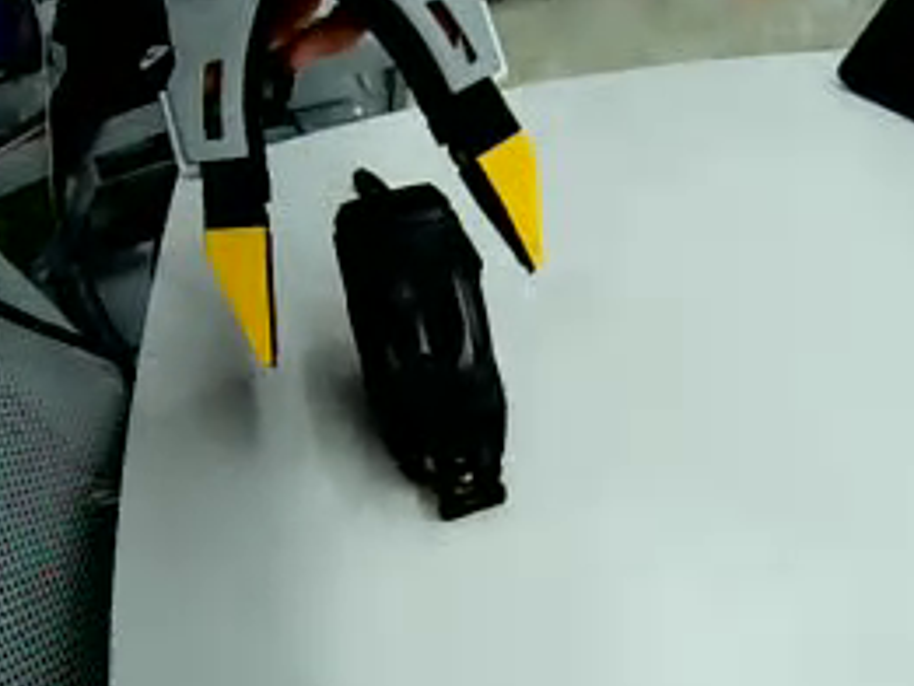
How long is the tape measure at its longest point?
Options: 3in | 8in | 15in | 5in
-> 5in
